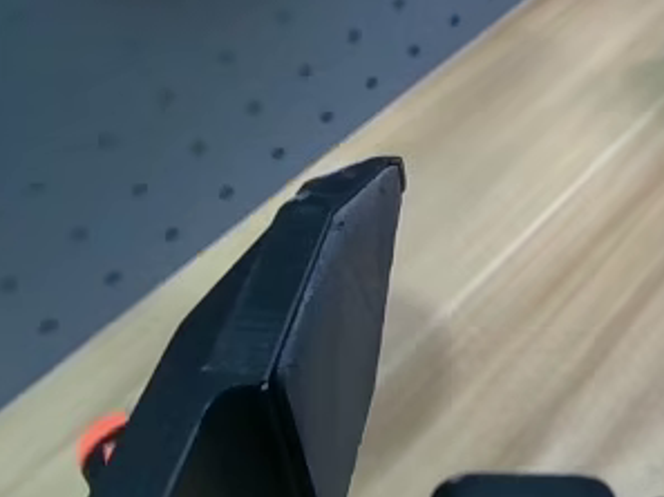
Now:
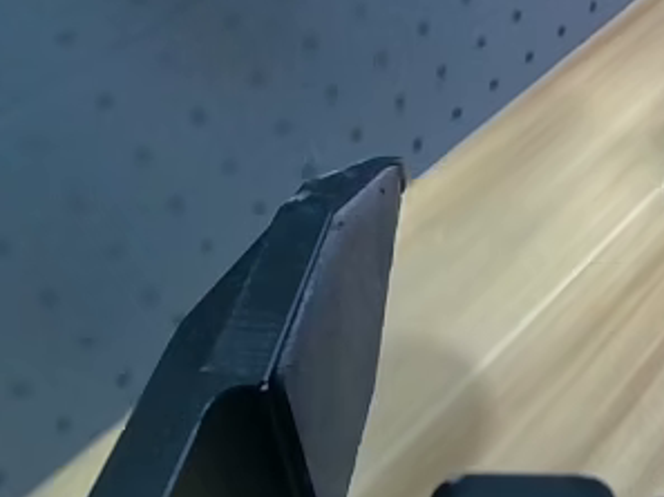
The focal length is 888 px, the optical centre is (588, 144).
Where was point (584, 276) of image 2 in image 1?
[551, 222]
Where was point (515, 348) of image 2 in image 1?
[477, 297]
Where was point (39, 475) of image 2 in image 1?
out of view
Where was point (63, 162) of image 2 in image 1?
out of view
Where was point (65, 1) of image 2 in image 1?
out of view
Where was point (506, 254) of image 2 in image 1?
[467, 198]
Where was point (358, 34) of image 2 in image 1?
out of view
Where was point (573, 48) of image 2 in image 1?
out of view
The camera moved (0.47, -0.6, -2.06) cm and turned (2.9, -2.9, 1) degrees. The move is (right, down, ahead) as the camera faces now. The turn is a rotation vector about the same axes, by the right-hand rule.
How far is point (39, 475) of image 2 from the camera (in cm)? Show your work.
Match in image 1: out of view, so can't triangulate
Depth ≈ 30.2 cm
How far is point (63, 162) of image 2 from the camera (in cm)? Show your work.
Match in image 1: out of view, so can't triangulate
Depth ≈ 27.5 cm
